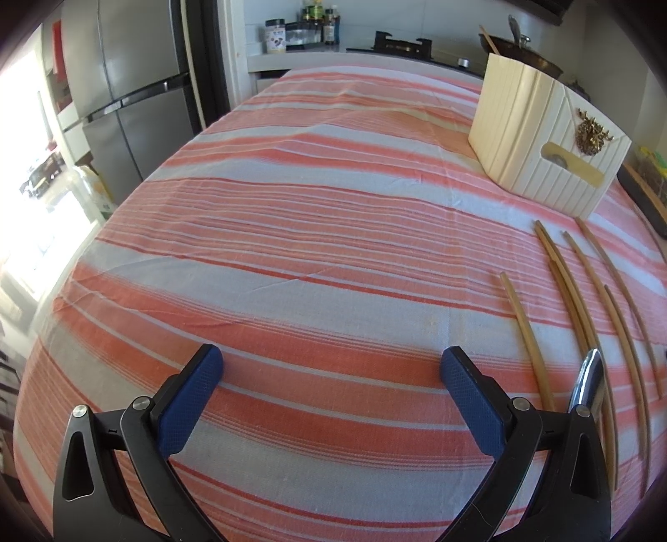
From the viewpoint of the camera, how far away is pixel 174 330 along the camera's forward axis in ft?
0.370

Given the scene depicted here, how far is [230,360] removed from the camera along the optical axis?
107 mm

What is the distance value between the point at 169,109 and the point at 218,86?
8.89 inches

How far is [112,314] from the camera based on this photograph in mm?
115

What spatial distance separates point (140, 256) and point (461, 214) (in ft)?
0.753

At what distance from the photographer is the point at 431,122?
272mm

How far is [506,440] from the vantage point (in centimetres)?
5.1

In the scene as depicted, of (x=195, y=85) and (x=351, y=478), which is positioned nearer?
(x=351, y=478)

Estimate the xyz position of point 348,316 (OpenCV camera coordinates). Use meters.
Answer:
(0.008, 0.019, 0.121)

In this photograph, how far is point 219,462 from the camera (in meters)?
0.079

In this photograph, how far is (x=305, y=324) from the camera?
0.388 ft

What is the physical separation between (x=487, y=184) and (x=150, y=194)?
0.313 metres

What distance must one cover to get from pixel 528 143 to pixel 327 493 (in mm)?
273

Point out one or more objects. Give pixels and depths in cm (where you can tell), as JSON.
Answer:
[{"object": "shiny metal utensil handle", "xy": [586, 382]}, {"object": "cream ribbed plastic utensil box", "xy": [537, 138]}, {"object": "orange-and-white striped tablecloth", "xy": [291, 233], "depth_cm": 15.2}]

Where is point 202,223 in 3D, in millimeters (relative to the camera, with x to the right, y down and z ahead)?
(-88, -36, 159)

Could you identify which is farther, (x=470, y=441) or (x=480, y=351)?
(x=480, y=351)

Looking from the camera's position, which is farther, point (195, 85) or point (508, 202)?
point (195, 85)

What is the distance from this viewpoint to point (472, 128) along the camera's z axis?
237 mm
